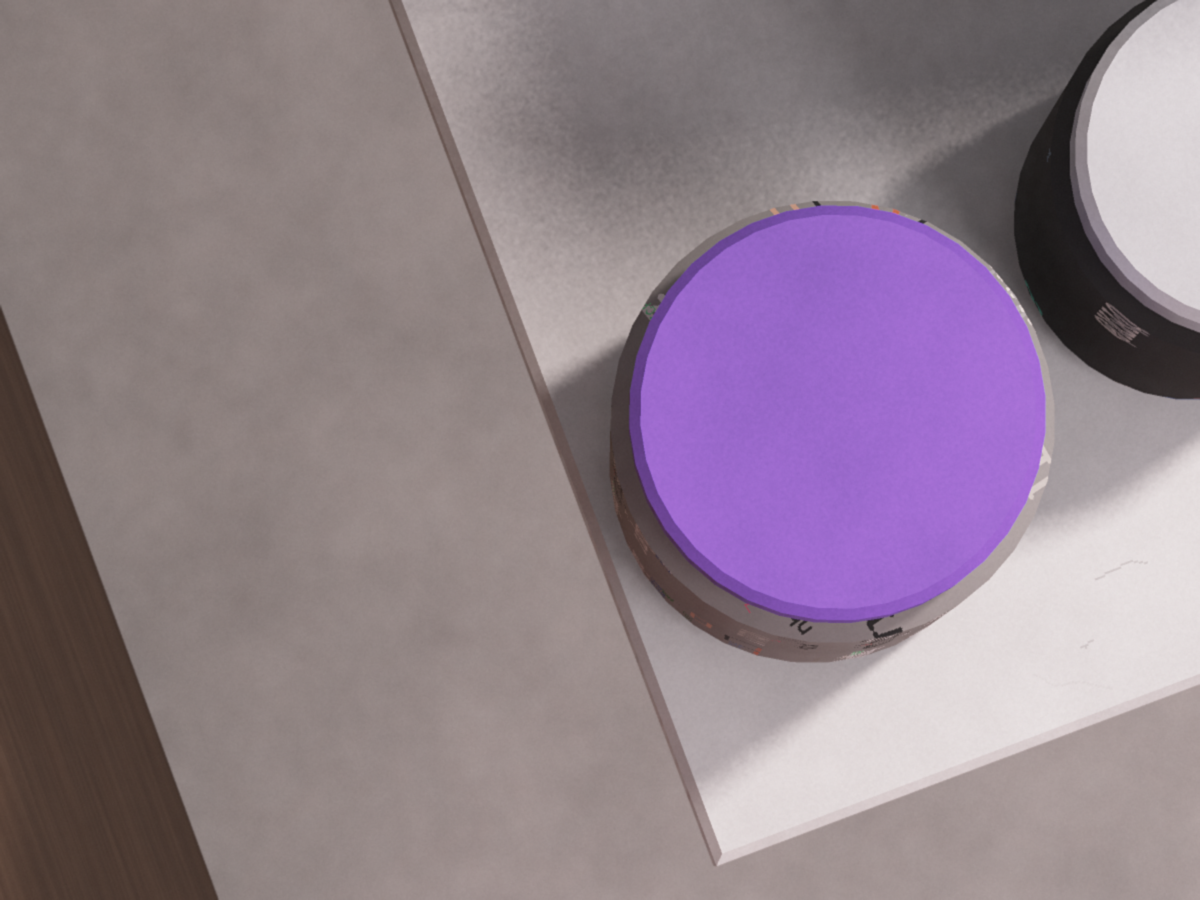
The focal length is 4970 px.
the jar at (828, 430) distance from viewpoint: 90 centimeters
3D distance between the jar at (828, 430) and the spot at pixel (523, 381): 94 centimeters
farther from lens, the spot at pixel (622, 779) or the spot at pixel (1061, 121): the spot at pixel (622, 779)
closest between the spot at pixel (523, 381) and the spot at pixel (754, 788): the spot at pixel (754, 788)
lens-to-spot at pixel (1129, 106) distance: 91 centimeters
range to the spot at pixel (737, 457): 90 centimeters
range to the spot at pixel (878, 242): 90 centimeters
